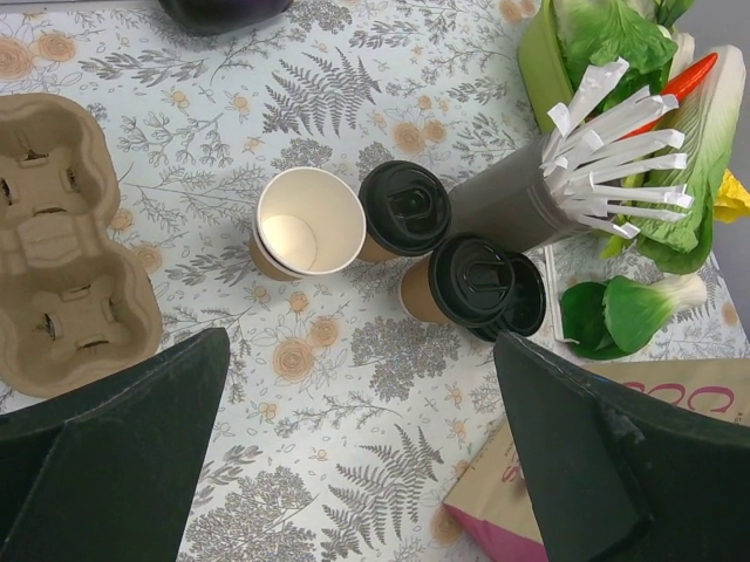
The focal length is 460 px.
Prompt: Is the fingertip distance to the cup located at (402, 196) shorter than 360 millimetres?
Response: Yes.

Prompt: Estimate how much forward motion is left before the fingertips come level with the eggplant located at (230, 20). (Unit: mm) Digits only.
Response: 387

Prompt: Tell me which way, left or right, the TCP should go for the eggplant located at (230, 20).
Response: left

